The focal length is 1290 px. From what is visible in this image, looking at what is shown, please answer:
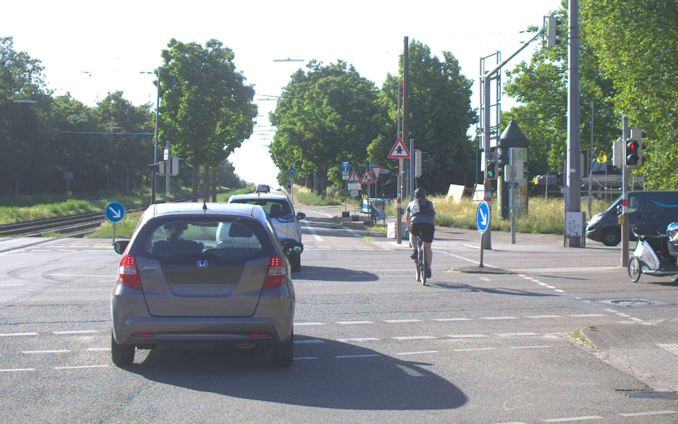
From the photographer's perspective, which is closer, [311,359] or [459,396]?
[459,396]

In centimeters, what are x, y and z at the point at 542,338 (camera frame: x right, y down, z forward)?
(242, 149, 1538)

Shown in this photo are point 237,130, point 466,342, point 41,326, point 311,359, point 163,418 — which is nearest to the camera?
point 163,418

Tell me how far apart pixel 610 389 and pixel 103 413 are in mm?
4481

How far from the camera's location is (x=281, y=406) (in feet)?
33.1

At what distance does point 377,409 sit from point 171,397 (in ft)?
5.58

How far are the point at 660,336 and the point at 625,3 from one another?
4513cm

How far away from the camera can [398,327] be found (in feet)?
53.5

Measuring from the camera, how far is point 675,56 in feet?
188

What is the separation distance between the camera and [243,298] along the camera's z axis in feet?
36.1

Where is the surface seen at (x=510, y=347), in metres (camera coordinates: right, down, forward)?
(1.92, 1.50, 14.43)

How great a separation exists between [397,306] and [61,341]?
6.43 metres

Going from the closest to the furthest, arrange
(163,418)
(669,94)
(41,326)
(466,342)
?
(163,418), (466,342), (41,326), (669,94)

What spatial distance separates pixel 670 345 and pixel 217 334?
5887mm

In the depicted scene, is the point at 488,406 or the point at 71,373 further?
the point at 71,373

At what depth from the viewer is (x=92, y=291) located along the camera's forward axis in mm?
21491

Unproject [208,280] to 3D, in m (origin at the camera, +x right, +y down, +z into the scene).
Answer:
(-1.12, 0.58, 10.98)

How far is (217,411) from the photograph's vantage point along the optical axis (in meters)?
9.88

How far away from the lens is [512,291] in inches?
880

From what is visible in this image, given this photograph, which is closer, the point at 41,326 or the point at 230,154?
the point at 41,326

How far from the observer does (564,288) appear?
23.1 meters

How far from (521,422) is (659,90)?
51065 mm

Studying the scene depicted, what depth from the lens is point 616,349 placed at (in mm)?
14088
